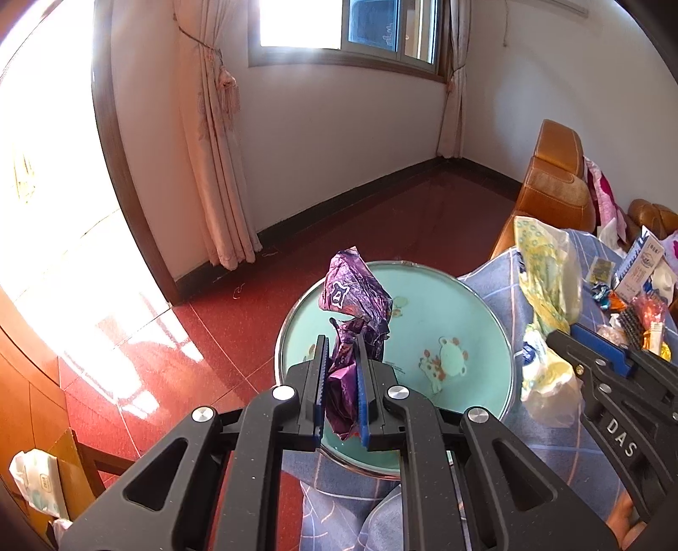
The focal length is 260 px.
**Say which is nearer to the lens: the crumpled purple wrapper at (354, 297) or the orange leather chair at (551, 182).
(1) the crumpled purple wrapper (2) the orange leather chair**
1

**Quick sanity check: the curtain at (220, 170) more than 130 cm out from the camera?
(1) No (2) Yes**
1

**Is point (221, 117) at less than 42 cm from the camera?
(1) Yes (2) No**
2

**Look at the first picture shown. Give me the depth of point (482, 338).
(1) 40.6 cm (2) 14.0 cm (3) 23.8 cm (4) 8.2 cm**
3

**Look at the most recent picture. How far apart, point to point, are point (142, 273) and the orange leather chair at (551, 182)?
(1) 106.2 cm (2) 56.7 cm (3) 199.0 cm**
3

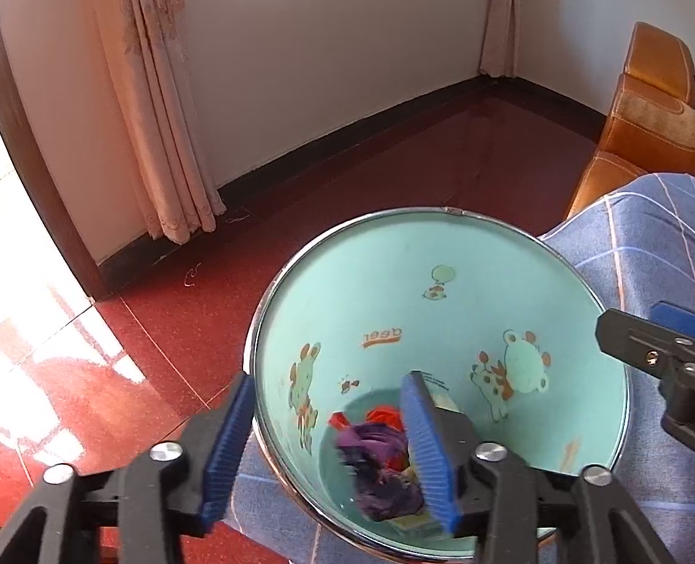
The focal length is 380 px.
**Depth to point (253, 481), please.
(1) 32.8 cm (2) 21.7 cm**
1

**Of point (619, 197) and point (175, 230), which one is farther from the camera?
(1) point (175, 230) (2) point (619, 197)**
1

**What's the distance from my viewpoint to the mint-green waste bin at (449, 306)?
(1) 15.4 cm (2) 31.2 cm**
2

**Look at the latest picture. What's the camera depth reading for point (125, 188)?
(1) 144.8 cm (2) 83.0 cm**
2

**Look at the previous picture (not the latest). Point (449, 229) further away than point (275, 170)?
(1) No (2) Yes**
2

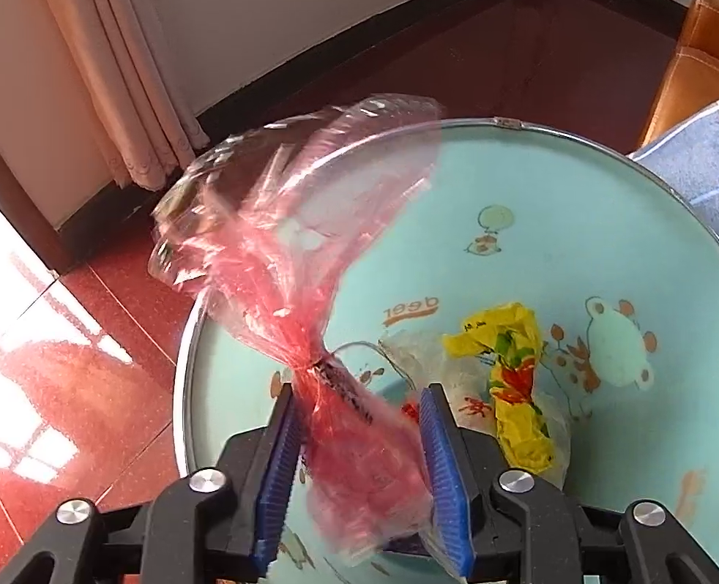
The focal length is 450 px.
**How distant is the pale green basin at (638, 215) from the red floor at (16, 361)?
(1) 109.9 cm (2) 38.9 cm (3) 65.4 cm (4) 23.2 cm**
1

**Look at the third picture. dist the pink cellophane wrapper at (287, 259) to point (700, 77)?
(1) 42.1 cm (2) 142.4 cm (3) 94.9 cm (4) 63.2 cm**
3

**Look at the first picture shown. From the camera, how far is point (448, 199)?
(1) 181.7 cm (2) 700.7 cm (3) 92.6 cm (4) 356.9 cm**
1

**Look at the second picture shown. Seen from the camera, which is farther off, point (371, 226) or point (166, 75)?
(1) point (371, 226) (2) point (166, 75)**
2

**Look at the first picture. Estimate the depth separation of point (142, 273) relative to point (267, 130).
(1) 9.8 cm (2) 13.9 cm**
2

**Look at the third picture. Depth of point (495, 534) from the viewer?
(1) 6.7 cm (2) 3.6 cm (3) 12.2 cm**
1

